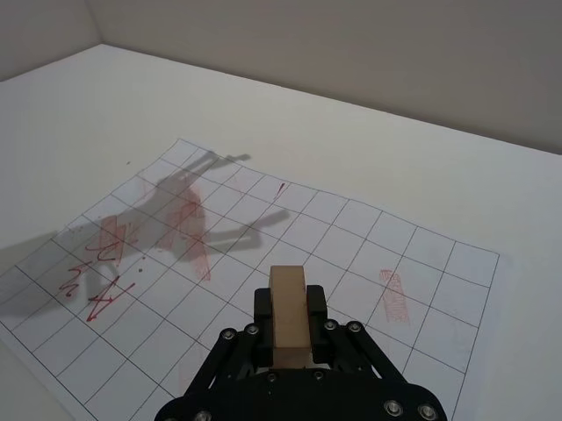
Can you tell how far the surface at (493,195) is from the camera in centimetres? Leave out the unit.
Answer:
25.4
So how far away from us is the red hand-drawn scrawl at pixel (109,300) in this picture in centimetres? Leave out the unit.
Answer:
22.6
